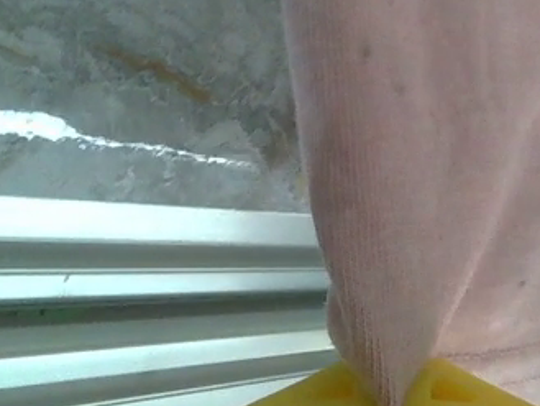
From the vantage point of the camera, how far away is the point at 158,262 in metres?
0.166

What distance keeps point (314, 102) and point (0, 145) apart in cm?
7.1

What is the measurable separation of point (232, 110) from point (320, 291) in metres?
0.074

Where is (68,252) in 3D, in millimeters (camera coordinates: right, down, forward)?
(-44, 11, 153)

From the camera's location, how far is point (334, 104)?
0.295 feet

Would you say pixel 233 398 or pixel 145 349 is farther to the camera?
pixel 233 398

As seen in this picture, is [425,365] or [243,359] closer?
[425,365]

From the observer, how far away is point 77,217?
0.149 meters

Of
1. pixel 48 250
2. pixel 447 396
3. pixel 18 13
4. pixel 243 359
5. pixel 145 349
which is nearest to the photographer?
pixel 447 396

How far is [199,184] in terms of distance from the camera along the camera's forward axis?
0.527 ft

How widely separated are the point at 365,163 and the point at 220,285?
0.100 metres

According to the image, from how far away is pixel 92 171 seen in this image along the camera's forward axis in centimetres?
14.5

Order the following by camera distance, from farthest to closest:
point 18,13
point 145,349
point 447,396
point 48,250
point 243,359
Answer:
point 243,359
point 145,349
point 48,250
point 18,13
point 447,396

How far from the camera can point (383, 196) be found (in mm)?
88

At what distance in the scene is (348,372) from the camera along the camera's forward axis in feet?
0.281

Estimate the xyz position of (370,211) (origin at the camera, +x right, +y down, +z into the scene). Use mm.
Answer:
(14, 1, 87)

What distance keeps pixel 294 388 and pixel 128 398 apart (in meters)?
0.115

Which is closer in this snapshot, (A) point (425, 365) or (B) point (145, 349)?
(A) point (425, 365)

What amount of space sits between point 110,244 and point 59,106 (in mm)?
37

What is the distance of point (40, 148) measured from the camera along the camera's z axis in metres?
0.137

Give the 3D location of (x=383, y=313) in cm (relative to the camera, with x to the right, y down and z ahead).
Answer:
(1.5, 1.4, 8.5)

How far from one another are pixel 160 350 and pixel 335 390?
0.109 meters

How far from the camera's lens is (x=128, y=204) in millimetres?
154
